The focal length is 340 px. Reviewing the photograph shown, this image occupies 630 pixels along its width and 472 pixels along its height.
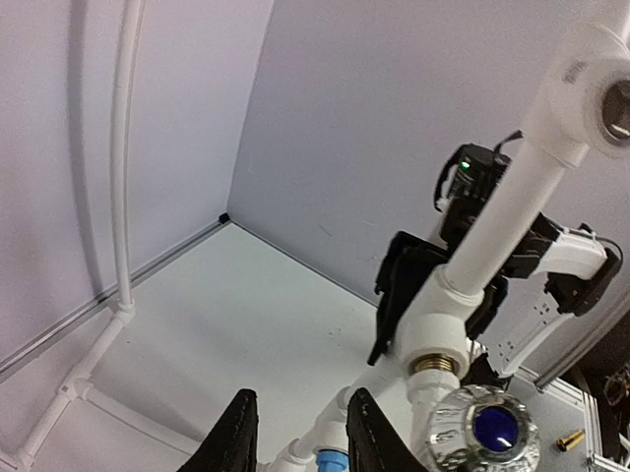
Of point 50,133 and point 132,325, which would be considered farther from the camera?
point 132,325

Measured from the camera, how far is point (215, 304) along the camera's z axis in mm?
706

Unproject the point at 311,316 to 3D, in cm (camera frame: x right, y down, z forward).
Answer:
(1.1, 19.9, 75.9)

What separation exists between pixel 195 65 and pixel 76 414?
67.2 centimetres

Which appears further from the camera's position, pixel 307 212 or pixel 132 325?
pixel 307 212

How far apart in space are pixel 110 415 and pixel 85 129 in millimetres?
470

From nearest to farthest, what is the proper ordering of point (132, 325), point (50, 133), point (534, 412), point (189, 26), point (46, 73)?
point (46, 73)
point (50, 133)
point (189, 26)
point (132, 325)
point (534, 412)

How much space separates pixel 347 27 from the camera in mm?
612

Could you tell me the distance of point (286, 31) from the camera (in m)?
0.675

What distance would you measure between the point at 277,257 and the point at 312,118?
1.220 feet

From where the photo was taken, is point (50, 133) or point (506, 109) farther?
point (506, 109)

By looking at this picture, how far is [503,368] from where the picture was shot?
520mm

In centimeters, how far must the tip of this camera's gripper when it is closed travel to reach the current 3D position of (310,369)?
59.4

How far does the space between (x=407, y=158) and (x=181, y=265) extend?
57.3 cm

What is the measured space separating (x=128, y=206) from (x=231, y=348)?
1.153ft

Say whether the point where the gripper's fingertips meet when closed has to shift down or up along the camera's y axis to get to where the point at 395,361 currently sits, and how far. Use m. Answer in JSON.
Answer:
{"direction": "down", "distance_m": 0.036}

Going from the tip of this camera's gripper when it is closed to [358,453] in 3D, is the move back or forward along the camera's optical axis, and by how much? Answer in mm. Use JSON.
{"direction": "back", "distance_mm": 17}

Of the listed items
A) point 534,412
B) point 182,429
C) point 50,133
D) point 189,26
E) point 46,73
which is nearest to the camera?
point 46,73

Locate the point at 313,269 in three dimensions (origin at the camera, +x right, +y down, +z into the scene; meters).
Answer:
(0.018, 0.106, 0.889)

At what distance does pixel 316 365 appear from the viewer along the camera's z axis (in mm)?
652

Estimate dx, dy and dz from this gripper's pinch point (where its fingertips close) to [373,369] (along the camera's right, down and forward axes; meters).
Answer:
(0.048, 0.048, 0.131)

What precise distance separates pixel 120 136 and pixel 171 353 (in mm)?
411

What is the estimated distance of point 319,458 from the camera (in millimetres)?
230

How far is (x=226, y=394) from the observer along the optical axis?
54.1 centimetres

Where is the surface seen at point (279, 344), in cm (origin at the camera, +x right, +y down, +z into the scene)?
(-5.8, 23.9, 67.0)

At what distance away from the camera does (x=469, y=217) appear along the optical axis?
270 millimetres

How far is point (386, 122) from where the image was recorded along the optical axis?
67.1cm
